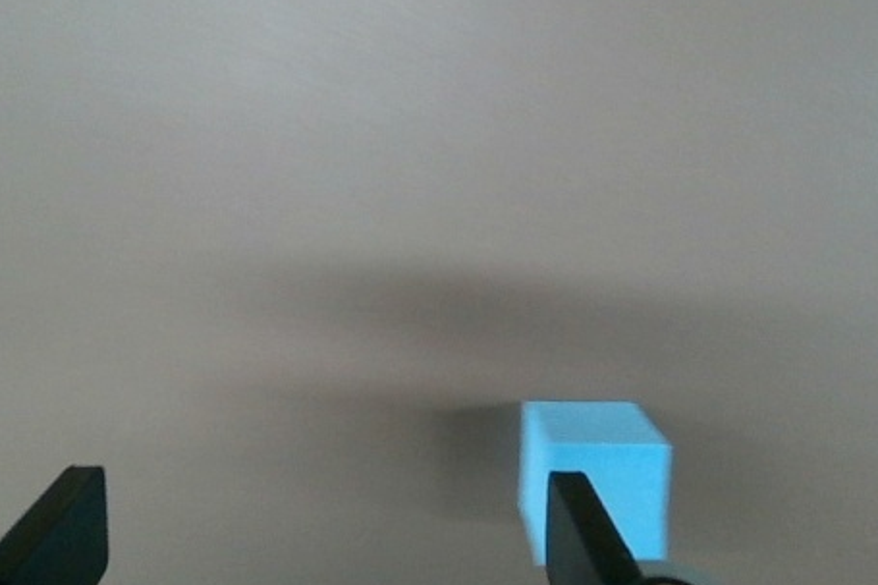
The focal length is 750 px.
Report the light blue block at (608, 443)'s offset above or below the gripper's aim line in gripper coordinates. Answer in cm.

down: 6.5

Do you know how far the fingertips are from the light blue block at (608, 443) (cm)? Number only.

22.1

